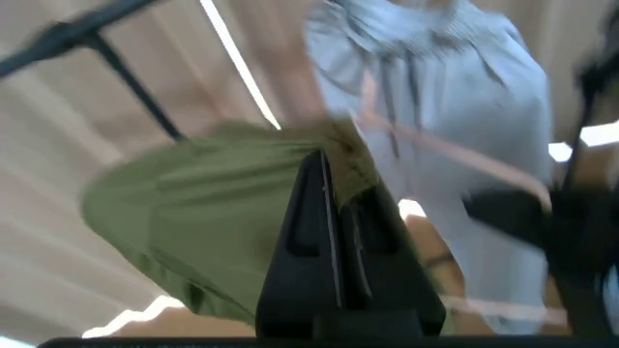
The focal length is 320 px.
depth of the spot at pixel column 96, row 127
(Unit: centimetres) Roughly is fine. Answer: About 79 centimetres from the camera.
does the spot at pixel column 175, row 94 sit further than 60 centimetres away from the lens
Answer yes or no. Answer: Yes
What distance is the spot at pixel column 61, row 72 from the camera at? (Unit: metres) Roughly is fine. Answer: 0.68 metres.
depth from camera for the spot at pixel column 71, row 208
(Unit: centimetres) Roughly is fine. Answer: Maybe 96 centimetres.
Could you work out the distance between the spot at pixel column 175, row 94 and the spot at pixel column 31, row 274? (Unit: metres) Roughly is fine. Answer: My estimate is 0.93 metres.
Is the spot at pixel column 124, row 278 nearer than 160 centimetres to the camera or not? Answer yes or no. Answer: Yes
